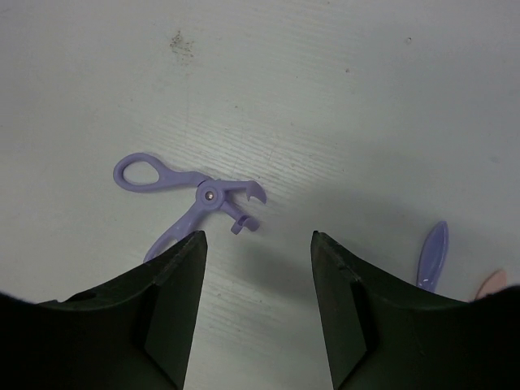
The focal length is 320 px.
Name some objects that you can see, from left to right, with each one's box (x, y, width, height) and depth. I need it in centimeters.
- purple plastic scissors: [113, 153, 153, 109], 18.7 cm
- purple plastic blade: [113, 153, 98, 40], 19.8 cm
- purple plastic blade: [215, 180, 52, 24], 19.0 cm
- purple plastic blade: [220, 201, 40, 34], 19.3 cm
- purple plastic blade: [416, 221, 32, 71], 18.1 cm
- pink plastic piece: [475, 270, 32, 30], 17.7 cm

